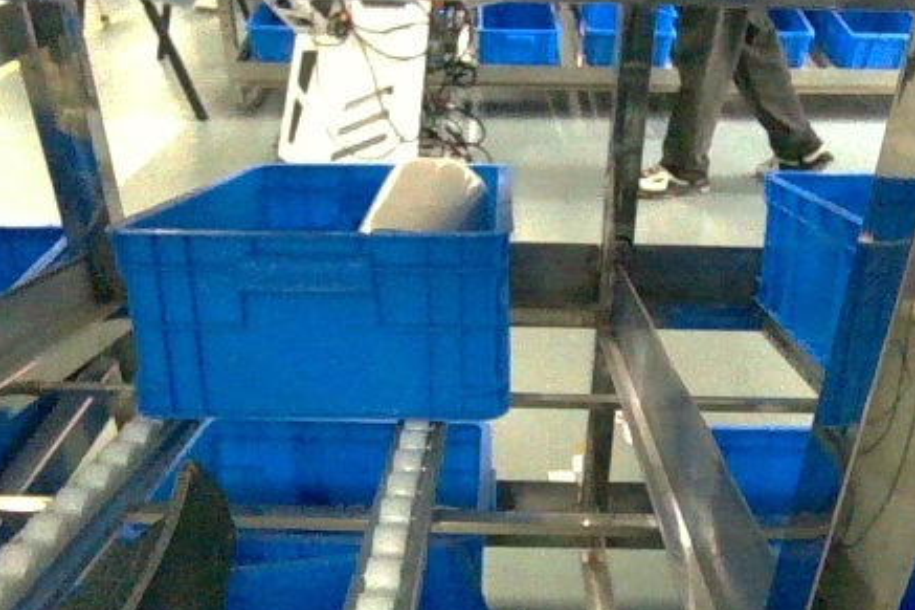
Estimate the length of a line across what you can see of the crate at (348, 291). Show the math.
True span ≈ 30.1 cm
Edge pixels: (128, 289), (507, 293)
Apparent span = √((507 − 128)² + (293 − 289)²) = 379 px
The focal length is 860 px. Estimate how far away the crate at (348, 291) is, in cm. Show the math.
Depth = focal length × true span / apparent span = 860 × 30.1 / 379 = 68.3 cm
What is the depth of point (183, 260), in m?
0.66
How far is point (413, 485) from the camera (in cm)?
63.5
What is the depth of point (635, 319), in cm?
92.1
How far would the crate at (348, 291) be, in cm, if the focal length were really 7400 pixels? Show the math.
Depth = focal length × true span / apparent span = 7400 × 30.1 / 379 = 587.7 cm
